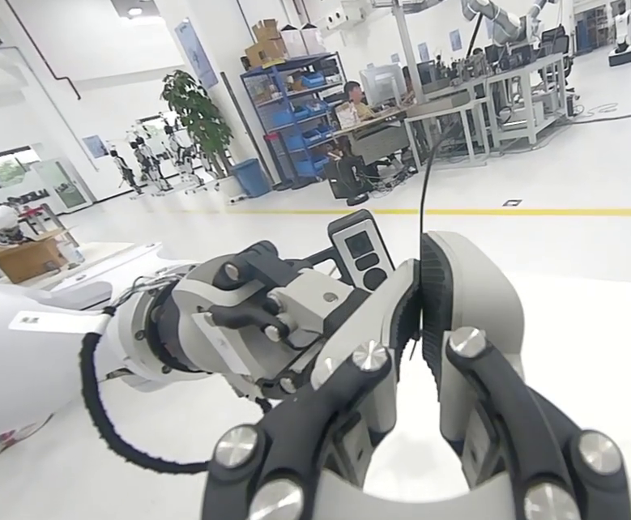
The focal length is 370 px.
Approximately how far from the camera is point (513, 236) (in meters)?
2.00

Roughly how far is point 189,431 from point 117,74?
22.631 feet

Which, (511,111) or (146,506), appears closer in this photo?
(146,506)

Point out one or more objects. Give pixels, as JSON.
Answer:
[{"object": "zip tie", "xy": [425, 183]}]

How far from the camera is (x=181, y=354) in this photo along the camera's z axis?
237 mm

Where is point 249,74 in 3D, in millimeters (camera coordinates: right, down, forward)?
(-698, -2224, 4687)

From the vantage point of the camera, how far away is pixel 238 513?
6.8 cm

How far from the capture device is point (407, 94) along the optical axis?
431.4cm

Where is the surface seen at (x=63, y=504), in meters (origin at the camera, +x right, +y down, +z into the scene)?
(-0.894, 0.923, 1.705)

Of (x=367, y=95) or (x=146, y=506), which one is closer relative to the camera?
(x=146, y=506)

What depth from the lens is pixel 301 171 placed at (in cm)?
512.6

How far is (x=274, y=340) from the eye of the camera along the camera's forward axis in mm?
166

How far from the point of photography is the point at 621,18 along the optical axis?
4.32 m

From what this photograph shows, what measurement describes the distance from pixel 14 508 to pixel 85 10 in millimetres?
7196

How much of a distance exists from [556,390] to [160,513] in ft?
4.90

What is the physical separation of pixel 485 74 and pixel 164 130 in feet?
17.15

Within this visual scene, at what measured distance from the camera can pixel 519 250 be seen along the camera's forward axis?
1839 mm

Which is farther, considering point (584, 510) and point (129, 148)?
point (129, 148)
